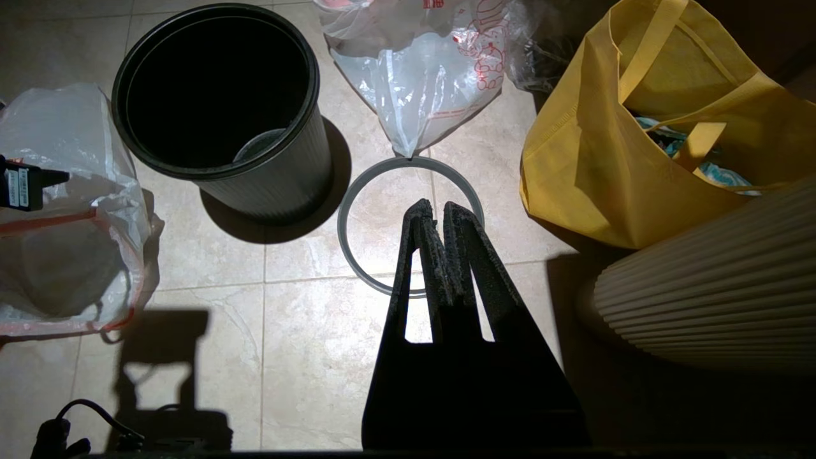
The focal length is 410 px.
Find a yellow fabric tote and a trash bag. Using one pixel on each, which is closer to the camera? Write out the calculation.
Yellow fabric tote: pixel (616, 192), depth ~ 53.2 cm
Trash bag: pixel (72, 244), depth ~ 67.8 cm
Comparison: 53.2 < 67.8
Answer: yellow fabric tote
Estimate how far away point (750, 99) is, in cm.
42.5
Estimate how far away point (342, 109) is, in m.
0.792
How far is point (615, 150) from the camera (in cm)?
48.5
